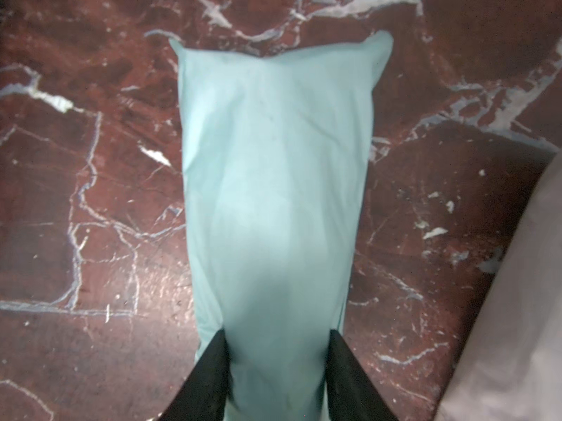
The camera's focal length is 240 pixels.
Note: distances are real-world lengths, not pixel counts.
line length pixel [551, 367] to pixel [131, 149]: 19.5 cm
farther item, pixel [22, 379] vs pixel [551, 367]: pixel [22, 379]
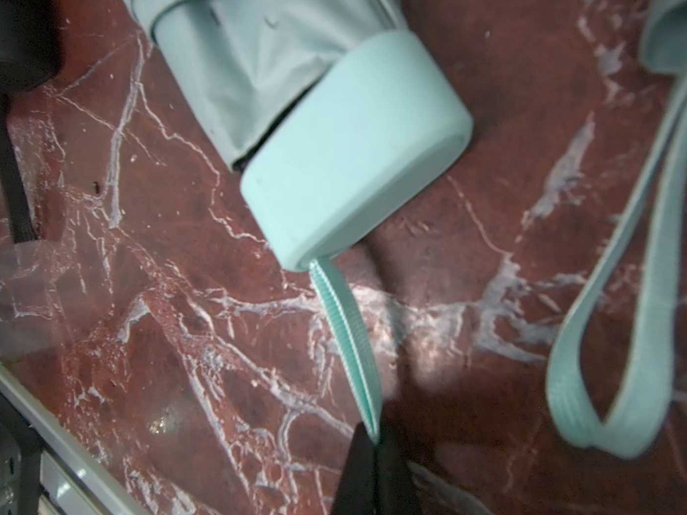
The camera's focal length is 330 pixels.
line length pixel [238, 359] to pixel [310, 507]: 5.4 cm
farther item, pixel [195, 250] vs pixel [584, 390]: pixel [195, 250]
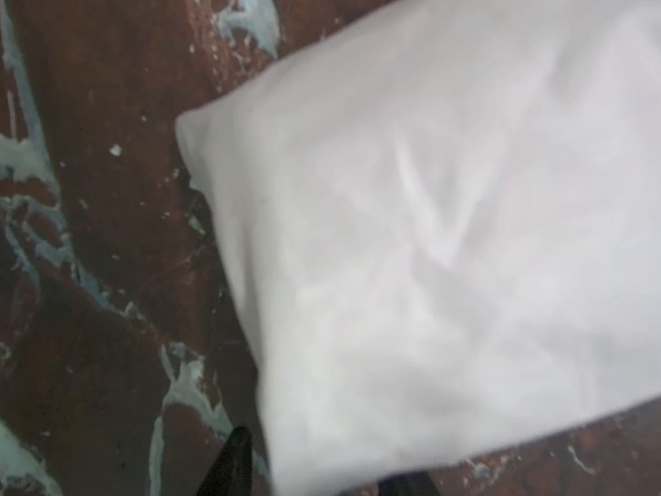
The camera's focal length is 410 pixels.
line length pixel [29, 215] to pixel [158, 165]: 3.9 cm
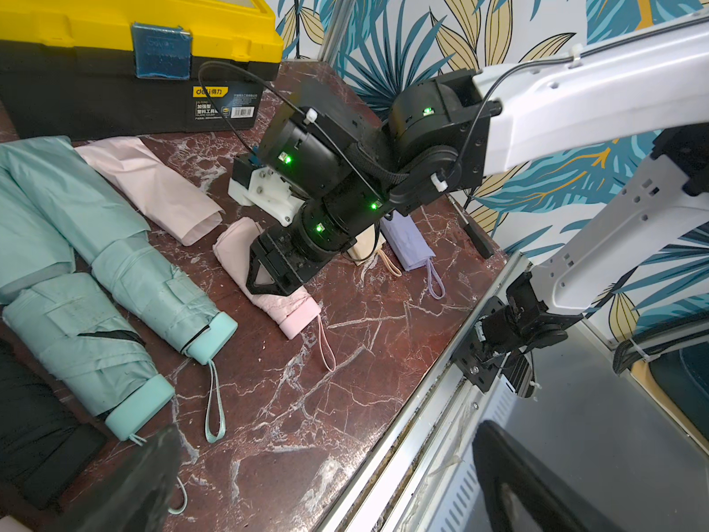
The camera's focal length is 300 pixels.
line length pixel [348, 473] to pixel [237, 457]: 12.6 cm
